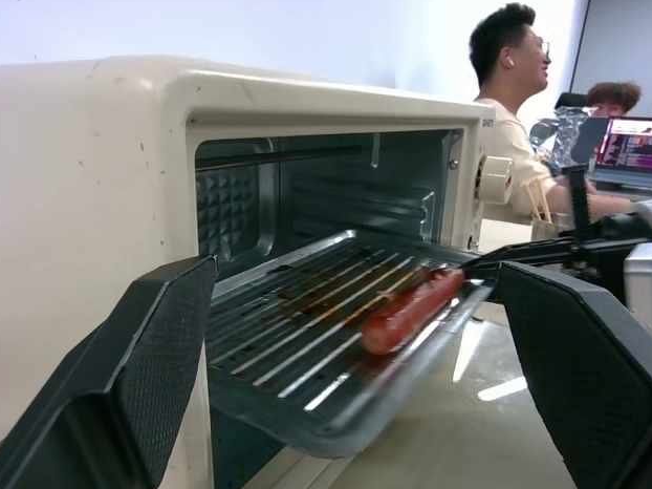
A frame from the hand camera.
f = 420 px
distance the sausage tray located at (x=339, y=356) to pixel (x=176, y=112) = 0.14 m
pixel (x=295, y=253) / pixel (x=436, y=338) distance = 0.17 m
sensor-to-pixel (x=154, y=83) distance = 0.11 m
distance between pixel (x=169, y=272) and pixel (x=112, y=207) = 0.05 m
